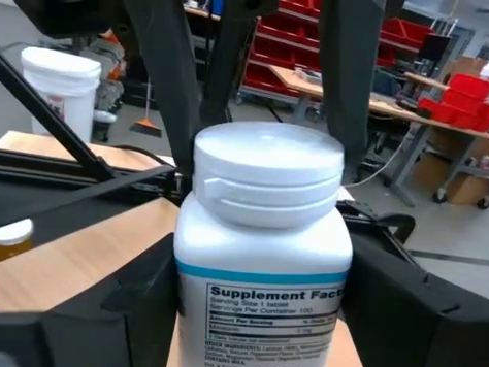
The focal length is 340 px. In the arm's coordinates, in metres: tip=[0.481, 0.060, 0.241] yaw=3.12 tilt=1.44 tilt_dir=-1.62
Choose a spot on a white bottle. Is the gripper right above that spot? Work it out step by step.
White bottle: at (263, 242)
Where the gripper would land: (254, 244)
Gap right in the image ~ -0.005 m, after correcting for the viewing angle (in raw pixels, the point is right of the landing spot)
Gap up in the image ~ -0.022 m
Image right, in the arm's axes = (cos(yaw), sin(yaw)) = (cos(3.12), sin(3.12)) = (-1.000, 0.022)
Image up, in the arm's axes = (-sin(yaw), cos(yaw)) = (-0.022, -1.000)
Move = gap right * image right + gap up * image up = -0.005 * (-1.000, 0.022) + (-0.022) * (-0.022, -1.000) = (0.005, 0.022) m
Target = tip + move = (0.481, 0.060) + (0.005, 0.022) = (0.486, 0.082) m
Length of the move = sqrt(0.005**2 + 0.022**2) = 0.023 m
Lined up (within 0.02 m)? 0.023 >= 0.02, so no
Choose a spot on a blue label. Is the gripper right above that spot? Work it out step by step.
Blue label: at (190, 269)
Where the gripper would land: (254, 244)
Gap right in the image ~ -0.020 m
Gap up in the image ~ -0.022 m
Image right, in the arm's axes = (cos(yaw), sin(yaw)) = (cos(3.12), sin(3.12)) = (-1.000, 0.022)
Image up, in the arm's axes = (-sin(yaw), cos(yaw)) = (-0.022, -1.000)
Move = gap right * image right + gap up * image up = -0.020 * (-1.000, 0.022) + (-0.022) * (-0.022, -1.000) = (0.020, 0.022) m
Target = tip + move = (0.481, 0.060) + (0.020, 0.022) = (0.501, 0.082) m
Length of the move = sqrt(0.020**2 + 0.022**2) = 0.030 m
Lined up (within 0.02 m)? 0.030 >= 0.02, so no
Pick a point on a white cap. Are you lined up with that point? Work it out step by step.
White cap: at (12, 233)
Where the gripper would land: (254, 244)
Gap right in the image ~ -0.188 m
Gap up in the image ~ 0.185 m
Image right, in the arm's axes = (cos(yaw), sin(yaw)) = (cos(3.12), sin(3.12)) = (-1.000, 0.022)
Image up, in the arm's axes = (-sin(yaw), cos(yaw)) = (-0.022, -1.000)
Move = gap right * image right + gap up * image up = -0.188 * (-1.000, 0.022) + 0.185 * (-0.022, -1.000) = (0.184, -0.189) m
Target = tip + move = (0.481, 0.060) + (0.184, -0.189) = (0.665, -0.129) m
Length of the move = sqrt(0.184**2 + (-0.189)**2) = 0.264 m
Lined up (within 0.02 m)? 0.264 >= 0.02, so no
